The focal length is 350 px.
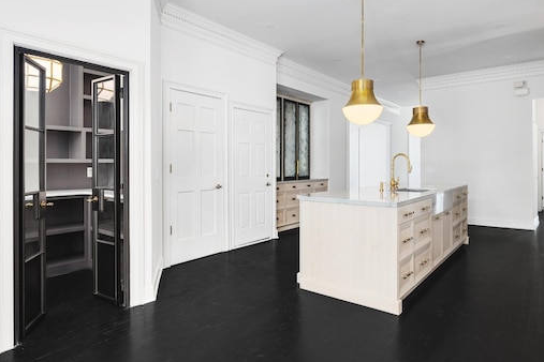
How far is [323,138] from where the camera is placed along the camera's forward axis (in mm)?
6989

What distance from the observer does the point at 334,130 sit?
7.06 meters

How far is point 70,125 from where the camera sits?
13.7ft

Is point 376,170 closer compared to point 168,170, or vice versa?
point 168,170

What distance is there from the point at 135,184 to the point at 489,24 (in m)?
4.54

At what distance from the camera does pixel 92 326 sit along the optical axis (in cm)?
261

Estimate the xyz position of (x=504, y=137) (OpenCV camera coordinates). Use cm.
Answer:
(425, -80, 623)

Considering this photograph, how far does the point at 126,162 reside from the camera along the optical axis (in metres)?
2.86

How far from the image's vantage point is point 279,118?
638 cm

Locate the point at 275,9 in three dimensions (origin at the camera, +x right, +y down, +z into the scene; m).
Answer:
(0.04, -1.95, 3.86)

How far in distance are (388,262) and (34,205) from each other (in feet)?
8.76

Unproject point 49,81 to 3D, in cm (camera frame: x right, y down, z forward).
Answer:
(-215, -97, 341)

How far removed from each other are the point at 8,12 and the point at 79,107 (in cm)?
203

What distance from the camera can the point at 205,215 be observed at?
444 cm

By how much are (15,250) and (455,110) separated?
23.3 ft

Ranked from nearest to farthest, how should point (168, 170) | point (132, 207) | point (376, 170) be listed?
point (132, 207), point (168, 170), point (376, 170)

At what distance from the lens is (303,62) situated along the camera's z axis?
5932mm

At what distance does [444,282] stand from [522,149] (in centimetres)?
413

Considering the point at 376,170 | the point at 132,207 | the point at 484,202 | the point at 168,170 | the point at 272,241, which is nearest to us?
the point at 132,207

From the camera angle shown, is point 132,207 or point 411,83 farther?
point 411,83

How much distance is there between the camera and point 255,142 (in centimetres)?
511

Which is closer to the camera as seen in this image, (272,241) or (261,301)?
(261,301)

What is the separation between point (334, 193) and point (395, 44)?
282 cm
